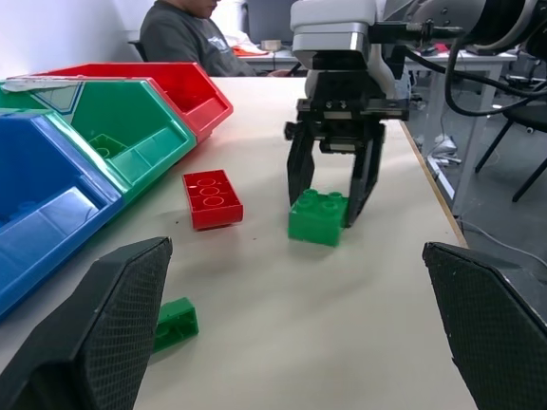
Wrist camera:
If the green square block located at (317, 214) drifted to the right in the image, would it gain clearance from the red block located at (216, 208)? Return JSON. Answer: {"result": "yes"}
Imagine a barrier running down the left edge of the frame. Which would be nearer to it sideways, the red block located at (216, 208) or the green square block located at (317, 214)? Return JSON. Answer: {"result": "the red block"}
